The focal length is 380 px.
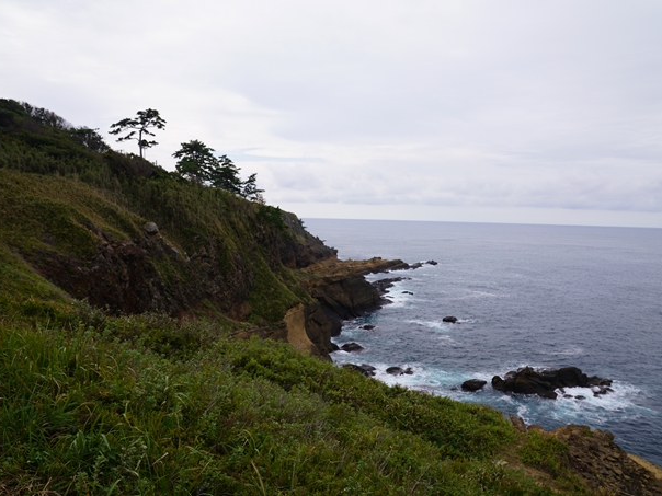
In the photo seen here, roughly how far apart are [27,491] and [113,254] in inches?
806

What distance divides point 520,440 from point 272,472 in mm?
11880

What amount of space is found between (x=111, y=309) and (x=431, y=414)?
16.4 metres

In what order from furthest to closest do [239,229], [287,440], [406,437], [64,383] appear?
[239,229] > [406,437] > [287,440] > [64,383]

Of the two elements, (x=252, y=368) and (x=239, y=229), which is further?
(x=239, y=229)

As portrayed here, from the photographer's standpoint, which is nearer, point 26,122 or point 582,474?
point 582,474

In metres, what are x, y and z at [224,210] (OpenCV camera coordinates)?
(-10.33, -3.59, 37.29)

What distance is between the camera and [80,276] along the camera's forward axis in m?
18.8

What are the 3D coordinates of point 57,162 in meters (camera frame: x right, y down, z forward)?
(-19.56, -6.11, 27.86)

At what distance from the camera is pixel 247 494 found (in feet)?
12.8

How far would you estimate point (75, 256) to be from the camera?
19169 millimetres

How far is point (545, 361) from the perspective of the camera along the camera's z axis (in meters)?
38.0

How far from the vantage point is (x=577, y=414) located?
28.7 m

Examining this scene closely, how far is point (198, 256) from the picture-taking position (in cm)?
2975

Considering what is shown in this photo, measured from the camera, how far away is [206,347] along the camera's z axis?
10293 millimetres

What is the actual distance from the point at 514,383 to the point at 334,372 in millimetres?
25862

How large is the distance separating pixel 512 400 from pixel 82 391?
33.7 metres

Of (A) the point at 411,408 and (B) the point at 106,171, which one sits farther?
(B) the point at 106,171

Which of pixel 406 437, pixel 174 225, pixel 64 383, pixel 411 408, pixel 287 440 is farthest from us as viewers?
pixel 174 225

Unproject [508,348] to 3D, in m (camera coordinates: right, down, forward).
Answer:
(19.65, 11.21, 41.80)

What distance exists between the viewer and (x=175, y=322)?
11.6m

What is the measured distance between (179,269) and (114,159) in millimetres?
13877

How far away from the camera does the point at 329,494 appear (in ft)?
14.4
